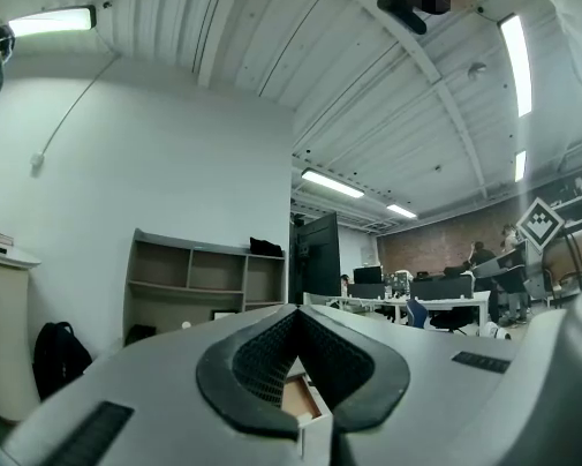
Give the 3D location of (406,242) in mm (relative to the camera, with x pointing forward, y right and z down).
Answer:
(4884, 3637, 367)

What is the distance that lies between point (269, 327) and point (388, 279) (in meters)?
2.996

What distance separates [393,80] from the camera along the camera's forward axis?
46.17 inches

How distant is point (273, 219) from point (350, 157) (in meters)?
1.894

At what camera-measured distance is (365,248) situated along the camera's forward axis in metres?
5.298

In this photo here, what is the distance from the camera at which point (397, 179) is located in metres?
2.928

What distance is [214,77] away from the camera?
123.8 centimetres

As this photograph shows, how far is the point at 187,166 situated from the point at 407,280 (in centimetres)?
311.7

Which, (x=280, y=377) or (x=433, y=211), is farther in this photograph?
(x=433, y=211)

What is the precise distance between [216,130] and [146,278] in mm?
1133

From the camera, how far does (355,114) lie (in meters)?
1.674

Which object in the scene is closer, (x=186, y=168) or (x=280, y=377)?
(x=280, y=377)

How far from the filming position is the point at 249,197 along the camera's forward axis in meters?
1.211

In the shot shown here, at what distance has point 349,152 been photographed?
233.6cm

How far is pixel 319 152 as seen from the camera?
2379mm

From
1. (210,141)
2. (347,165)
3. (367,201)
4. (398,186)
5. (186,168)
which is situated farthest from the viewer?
(367,201)

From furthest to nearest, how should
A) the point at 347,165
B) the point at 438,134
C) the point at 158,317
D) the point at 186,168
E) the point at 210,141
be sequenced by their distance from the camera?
the point at 347,165, the point at 438,134, the point at 210,141, the point at 186,168, the point at 158,317

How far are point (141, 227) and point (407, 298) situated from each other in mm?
3035

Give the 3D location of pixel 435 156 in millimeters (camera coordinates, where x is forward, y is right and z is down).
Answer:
(2164, 2368, -1214)

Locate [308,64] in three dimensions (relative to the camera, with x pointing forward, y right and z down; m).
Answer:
(1.144, 0.150, -1.519)

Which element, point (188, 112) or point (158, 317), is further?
point (188, 112)

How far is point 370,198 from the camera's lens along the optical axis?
3.375 metres

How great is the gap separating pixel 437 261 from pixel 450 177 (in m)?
2.558
